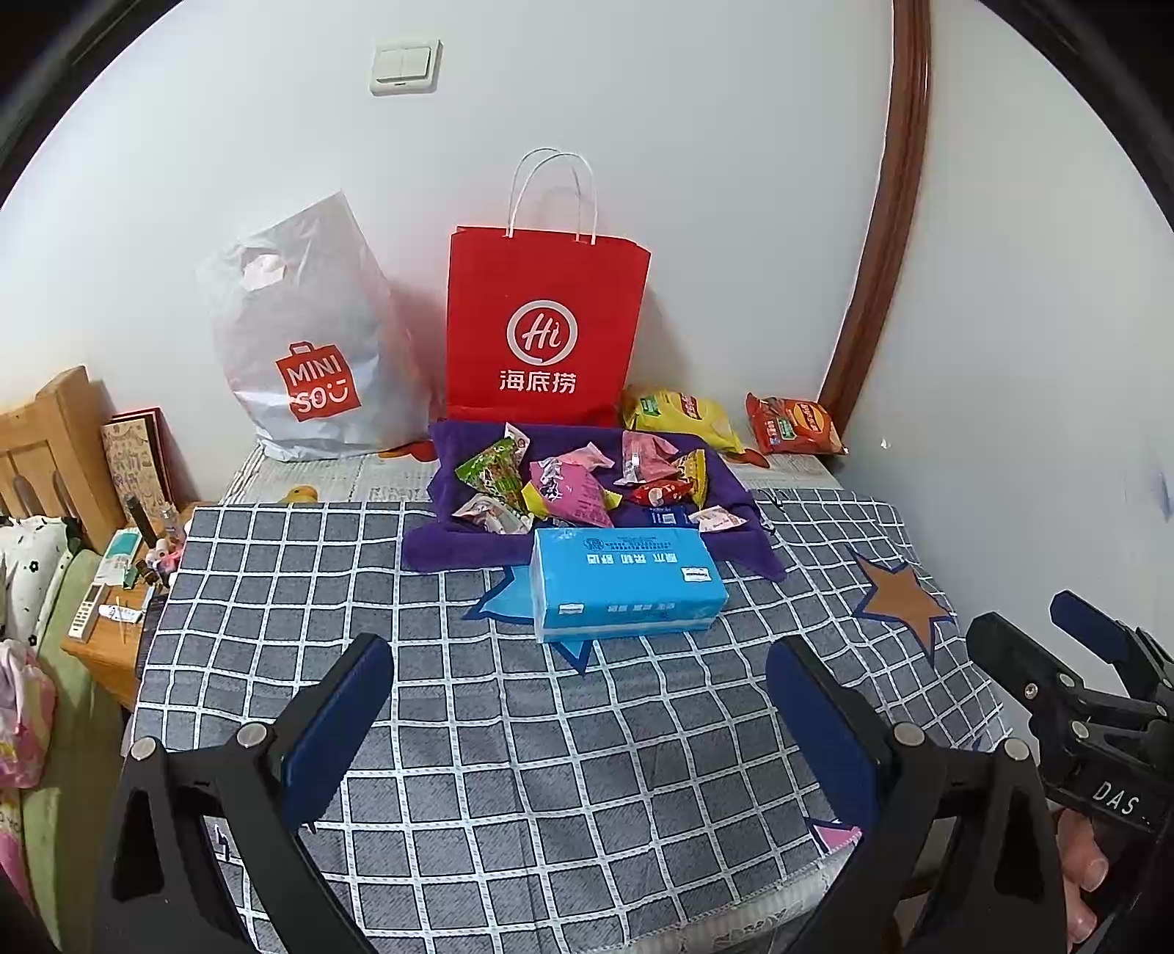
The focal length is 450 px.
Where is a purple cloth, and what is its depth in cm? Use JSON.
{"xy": [470, 542], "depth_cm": 39.4}
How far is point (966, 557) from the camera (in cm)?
49.7
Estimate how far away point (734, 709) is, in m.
0.326
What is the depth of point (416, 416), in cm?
54.3
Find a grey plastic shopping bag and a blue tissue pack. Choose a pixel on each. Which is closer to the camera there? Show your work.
Grey plastic shopping bag: at (309, 351), depth ≈ 41.3 cm
Blue tissue pack: at (624, 584), depth ≈ 35.2 cm
Comparison: 35.2 < 41.3
Closer: blue tissue pack
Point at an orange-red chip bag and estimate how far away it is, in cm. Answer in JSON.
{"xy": [793, 425], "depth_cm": 70.3}
